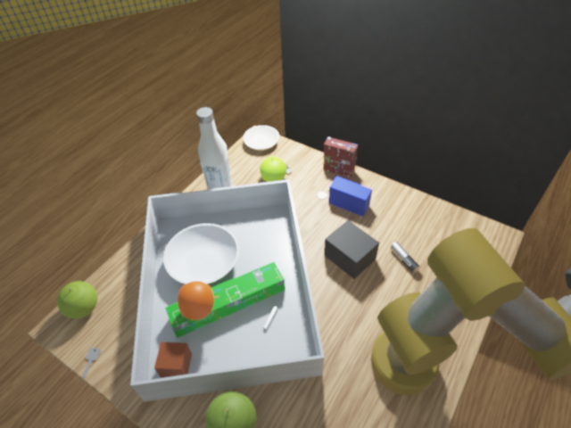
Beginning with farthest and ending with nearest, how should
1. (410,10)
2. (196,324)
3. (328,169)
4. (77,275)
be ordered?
1. (77,275)
2. (328,169)
3. (410,10)
4. (196,324)

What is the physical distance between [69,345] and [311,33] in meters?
0.88

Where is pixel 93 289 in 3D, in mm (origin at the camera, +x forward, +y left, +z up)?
(824, 360, -141)

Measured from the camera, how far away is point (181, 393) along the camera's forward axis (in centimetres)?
72.2

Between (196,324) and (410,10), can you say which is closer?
(196,324)

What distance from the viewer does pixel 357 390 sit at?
0.73 metres

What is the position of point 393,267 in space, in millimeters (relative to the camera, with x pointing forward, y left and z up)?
(884, -218, -107)

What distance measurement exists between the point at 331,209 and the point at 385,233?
133 millimetres

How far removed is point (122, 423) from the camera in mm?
1488

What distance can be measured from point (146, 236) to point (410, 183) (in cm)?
73.9

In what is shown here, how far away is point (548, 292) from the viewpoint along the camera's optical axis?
1.76m

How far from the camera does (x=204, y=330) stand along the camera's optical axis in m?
0.80

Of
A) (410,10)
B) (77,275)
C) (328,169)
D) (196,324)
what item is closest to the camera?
(196,324)

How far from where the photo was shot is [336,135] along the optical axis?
4.172 ft

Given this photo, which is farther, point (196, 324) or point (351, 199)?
point (351, 199)

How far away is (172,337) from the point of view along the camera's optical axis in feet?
2.61

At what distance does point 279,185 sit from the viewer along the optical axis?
0.95 metres

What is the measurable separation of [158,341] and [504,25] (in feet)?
2.87

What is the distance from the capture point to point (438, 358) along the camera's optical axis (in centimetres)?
64.5

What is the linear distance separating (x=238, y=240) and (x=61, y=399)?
1097mm

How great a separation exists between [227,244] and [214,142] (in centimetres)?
21.2

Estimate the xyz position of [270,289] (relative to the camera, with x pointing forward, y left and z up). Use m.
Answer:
(0.826, 0.028, -0.142)
